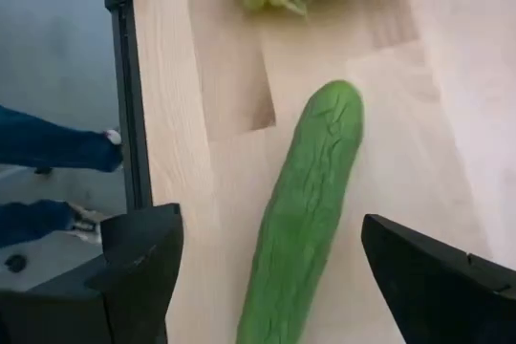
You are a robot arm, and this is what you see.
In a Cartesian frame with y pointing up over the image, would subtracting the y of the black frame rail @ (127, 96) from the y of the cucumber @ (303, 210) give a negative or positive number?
Negative
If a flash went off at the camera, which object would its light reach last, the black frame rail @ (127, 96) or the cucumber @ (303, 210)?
The black frame rail
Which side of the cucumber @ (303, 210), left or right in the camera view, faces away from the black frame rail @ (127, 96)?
Right
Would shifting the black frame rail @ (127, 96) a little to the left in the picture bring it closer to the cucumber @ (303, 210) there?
No
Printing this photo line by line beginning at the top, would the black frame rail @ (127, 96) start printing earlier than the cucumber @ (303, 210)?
Yes
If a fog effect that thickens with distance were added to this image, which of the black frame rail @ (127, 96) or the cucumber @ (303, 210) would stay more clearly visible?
The cucumber
